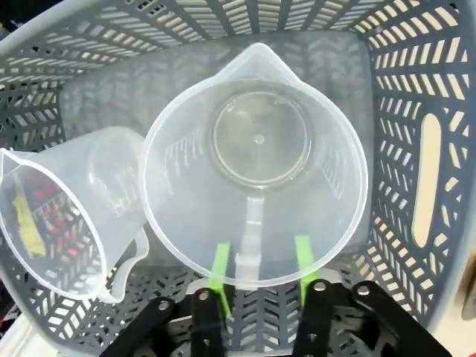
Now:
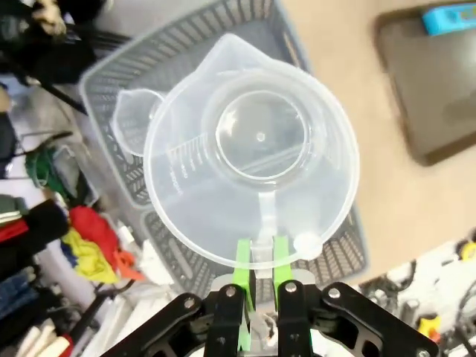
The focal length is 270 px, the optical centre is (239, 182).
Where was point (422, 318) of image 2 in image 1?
out of view
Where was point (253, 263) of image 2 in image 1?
moved
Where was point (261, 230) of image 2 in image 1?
moved
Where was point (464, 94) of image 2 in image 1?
out of view
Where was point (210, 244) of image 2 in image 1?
moved
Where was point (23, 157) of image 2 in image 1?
out of view
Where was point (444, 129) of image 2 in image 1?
out of view
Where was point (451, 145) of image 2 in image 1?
out of view
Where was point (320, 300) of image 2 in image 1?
on the gripper
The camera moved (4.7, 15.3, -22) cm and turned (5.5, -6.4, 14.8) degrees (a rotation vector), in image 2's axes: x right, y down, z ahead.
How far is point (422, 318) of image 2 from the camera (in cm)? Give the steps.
In image 1: out of view, so can't triangulate
Estimated depth ≈ 67.5 cm
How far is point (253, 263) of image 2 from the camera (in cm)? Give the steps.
In image 1: it moved, so can't triangulate
Estimated depth ≈ 12.4 cm
